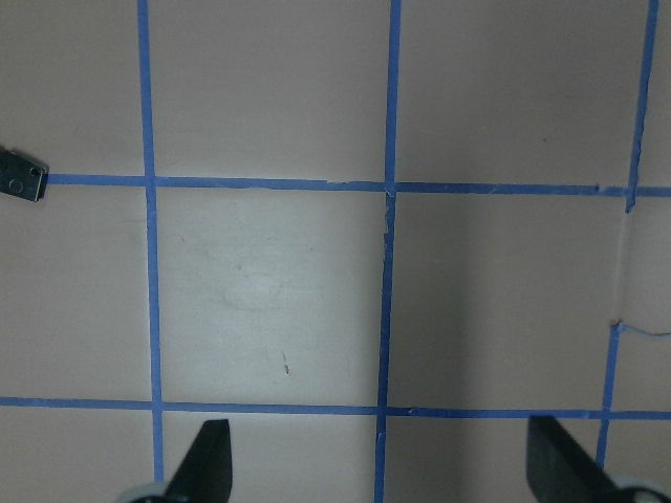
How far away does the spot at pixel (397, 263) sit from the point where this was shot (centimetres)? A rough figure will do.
50 centimetres
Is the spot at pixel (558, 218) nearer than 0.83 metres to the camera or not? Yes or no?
yes
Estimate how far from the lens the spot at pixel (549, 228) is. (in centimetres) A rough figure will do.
49 centimetres
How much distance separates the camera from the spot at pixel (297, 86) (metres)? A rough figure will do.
0.47 metres
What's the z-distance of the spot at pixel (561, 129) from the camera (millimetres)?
477 millimetres
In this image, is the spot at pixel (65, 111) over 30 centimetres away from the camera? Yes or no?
yes
